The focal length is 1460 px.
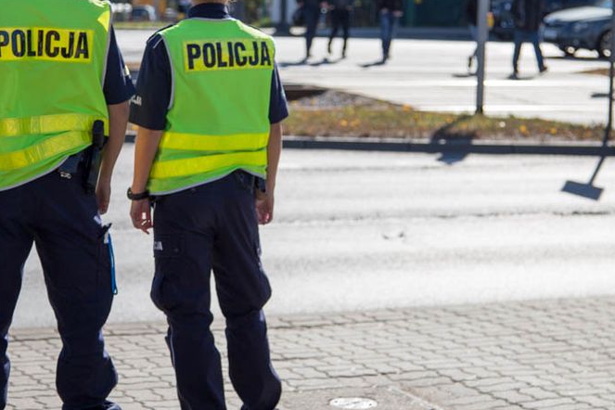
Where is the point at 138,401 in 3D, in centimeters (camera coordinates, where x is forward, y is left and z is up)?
(597, 69, -80)

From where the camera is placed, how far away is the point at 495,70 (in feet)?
90.4

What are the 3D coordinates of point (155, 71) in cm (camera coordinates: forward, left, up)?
(515, 54, 47)

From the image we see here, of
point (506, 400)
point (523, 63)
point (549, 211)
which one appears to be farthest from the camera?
point (523, 63)

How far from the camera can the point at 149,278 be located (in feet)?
29.0

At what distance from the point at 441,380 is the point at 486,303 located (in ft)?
6.05

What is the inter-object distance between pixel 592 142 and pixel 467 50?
18.6m

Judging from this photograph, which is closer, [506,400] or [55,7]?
[55,7]

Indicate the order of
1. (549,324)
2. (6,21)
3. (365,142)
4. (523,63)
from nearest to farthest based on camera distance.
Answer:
1. (6,21)
2. (549,324)
3. (365,142)
4. (523,63)

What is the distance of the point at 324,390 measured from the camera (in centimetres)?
623

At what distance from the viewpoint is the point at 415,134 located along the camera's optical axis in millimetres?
16338

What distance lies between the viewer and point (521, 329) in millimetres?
7467

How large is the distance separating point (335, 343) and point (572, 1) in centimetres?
3286

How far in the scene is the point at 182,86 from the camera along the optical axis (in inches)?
203

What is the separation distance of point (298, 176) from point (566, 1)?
26.5 meters

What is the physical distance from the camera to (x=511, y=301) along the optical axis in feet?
27.2

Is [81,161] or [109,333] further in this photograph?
[109,333]

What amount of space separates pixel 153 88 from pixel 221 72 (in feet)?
0.81

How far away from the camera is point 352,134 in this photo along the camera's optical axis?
1625 centimetres

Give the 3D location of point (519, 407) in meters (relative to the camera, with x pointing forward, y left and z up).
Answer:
(5.99, -0.87, -0.83)

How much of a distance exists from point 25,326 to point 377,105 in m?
12.5

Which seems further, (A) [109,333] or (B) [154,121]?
(A) [109,333]

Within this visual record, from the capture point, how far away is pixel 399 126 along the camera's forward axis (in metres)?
16.8
